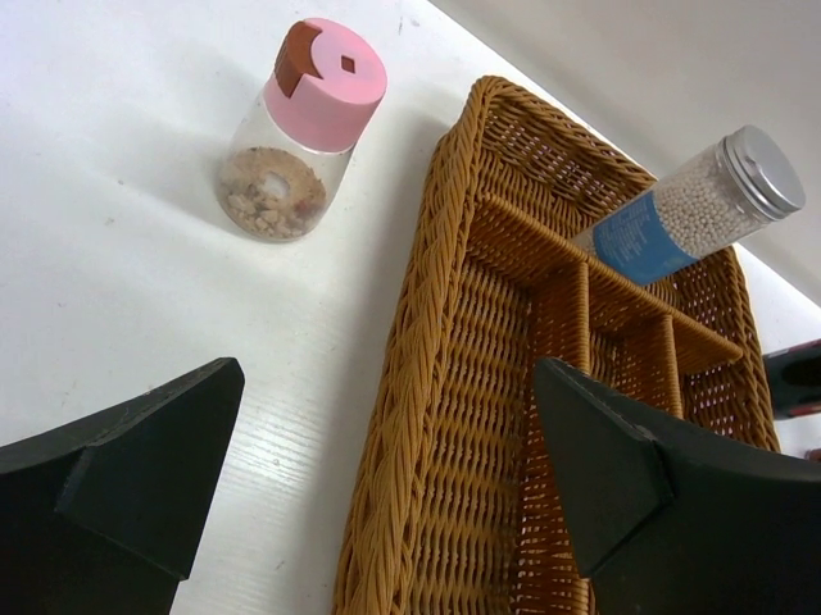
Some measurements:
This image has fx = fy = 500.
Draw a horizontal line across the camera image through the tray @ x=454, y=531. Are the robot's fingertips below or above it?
The robot's fingertips appear above the tray @ x=454, y=531 in the camera image.

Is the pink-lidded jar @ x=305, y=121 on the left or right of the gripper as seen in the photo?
Left for the pink-lidded jar @ x=305, y=121.

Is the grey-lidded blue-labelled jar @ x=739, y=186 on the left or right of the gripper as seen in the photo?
Right for the grey-lidded blue-labelled jar @ x=739, y=186.

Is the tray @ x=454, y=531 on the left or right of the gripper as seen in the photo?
Right for the tray @ x=454, y=531.

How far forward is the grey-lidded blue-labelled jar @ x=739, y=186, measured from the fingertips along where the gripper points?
Estimated 152 mm.

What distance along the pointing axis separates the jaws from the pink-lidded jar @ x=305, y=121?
About 120 mm along the axis.

